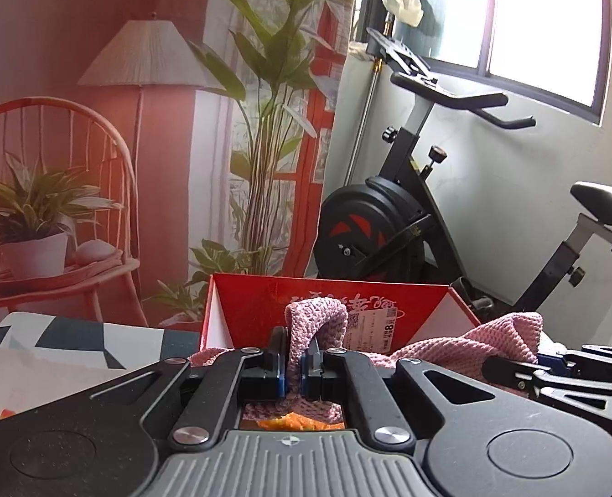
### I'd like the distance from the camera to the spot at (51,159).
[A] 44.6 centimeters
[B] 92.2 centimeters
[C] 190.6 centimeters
A

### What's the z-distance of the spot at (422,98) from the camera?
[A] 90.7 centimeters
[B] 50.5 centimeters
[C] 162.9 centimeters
A

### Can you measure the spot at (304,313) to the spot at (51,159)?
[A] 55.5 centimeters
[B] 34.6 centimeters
A

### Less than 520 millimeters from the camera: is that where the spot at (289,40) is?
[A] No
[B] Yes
A

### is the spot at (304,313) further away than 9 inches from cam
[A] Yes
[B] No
B

